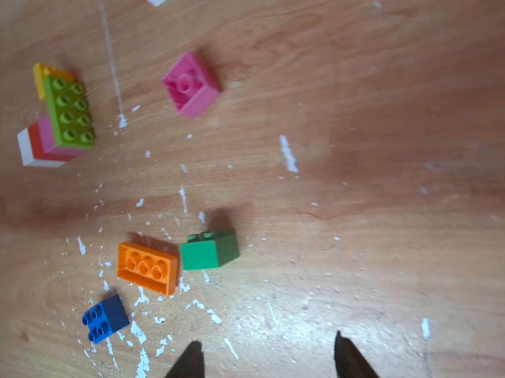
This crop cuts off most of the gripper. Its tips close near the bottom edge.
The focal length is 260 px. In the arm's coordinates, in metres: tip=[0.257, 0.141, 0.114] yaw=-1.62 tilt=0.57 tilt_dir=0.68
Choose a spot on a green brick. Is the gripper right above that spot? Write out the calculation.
Green brick: at (209, 250)
Going straight down, the gripper lands at: (327, 273)
Error right in the picture ~ -0.077 m
Error up in the picture ~ 0.016 m
Picture right, in the arm's axes = (cos(yaw), sin(yaw)) = (cos(-1.62), sin(-1.62)) = (-0.049, -0.999)
Picture up, in the arm's axes = (-sin(yaw), cos(yaw)) = (0.999, -0.049)
Move = error right * picture right + error up * picture up = -0.077 * (-0.049, -0.999) + 0.016 * (0.999, -0.049) = (0.020, 0.076) m
New position = tip + move = (0.257, 0.141) + (0.020, 0.076) = (0.277, 0.217) m
Length of the move = sqrt(0.020**2 + 0.076**2) = 0.079 m
Lined up (within 0.02 m)? 0.079 >= 0.02, so no
